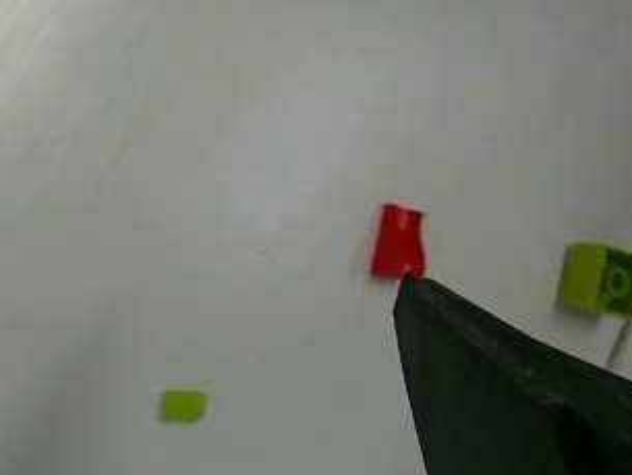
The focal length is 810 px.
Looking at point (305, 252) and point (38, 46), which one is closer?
point (38, 46)

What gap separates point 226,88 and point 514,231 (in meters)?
0.161

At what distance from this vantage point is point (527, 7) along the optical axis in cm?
40.0

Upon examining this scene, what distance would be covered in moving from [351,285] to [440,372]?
0.748 ft

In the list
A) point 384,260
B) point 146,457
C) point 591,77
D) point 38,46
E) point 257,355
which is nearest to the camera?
point 38,46

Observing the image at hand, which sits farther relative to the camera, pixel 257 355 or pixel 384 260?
pixel 384 260

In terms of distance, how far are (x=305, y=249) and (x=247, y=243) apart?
0.089ft

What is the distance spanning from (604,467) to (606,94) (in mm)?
378

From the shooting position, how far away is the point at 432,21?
37.4 centimetres

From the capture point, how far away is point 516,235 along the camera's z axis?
403 mm

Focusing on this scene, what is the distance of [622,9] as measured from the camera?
1.412 feet

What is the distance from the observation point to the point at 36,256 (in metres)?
0.292

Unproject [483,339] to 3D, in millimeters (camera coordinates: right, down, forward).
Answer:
(22, 14, 116)

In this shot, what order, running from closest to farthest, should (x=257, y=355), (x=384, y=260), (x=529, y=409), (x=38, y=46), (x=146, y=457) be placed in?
(x=529, y=409) → (x=38, y=46) → (x=146, y=457) → (x=257, y=355) → (x=384, y=260)

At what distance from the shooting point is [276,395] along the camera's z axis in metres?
0.344

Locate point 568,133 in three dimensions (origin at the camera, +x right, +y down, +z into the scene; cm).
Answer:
(12.3, -5.1, 41.6)

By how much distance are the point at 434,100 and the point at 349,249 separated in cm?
8.0

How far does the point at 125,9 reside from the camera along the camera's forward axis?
303 millimetres

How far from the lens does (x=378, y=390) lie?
369mm

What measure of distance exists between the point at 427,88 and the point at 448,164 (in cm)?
3.6

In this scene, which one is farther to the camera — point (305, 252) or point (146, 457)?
point (305, 252)

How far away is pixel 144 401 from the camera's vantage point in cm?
31.6

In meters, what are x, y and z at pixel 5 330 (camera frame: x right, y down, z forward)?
(-0.114, 0.035, 0.288)
